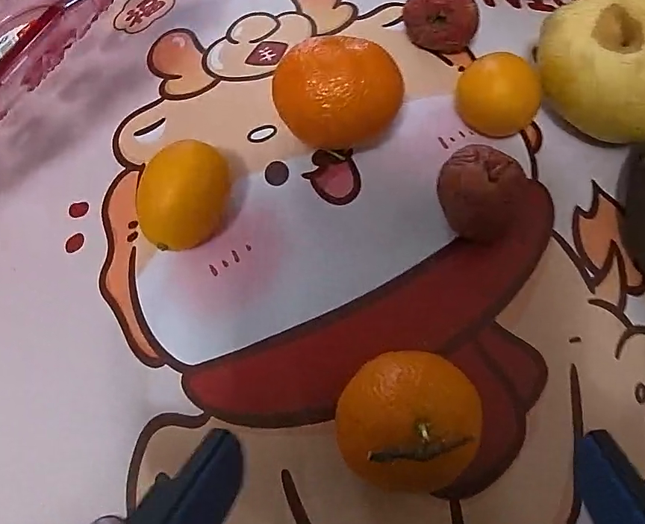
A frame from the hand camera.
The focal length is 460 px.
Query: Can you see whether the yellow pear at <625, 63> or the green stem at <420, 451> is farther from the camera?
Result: yellow pear
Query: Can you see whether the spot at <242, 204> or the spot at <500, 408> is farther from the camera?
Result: spot at <242, 204>
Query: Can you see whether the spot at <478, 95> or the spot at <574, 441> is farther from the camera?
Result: spot at <478, 95>
